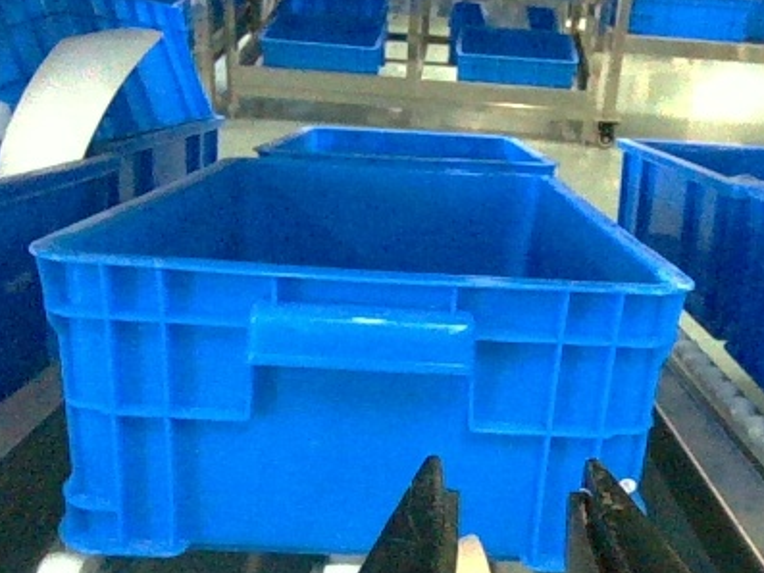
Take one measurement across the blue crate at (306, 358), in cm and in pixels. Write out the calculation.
Real size ~ 28.0 cm
Endpoints: (61, 351), (659, 370)
Apparent size = sqrt((659 - 61)**2 + (370 - 351)**2) = 598 px
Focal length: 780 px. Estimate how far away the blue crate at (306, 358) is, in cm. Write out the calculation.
Distance = focal length * real size / apparent size = 780 * 28.0 / 598 = 36.5 cm
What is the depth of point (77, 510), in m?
0.386
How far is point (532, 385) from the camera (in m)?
0.365
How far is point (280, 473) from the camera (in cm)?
38.4
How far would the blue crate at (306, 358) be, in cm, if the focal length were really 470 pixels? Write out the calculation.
Distance = focal length * real size / apparent size = 470 * 28.0 / 598 = 22.0 cm
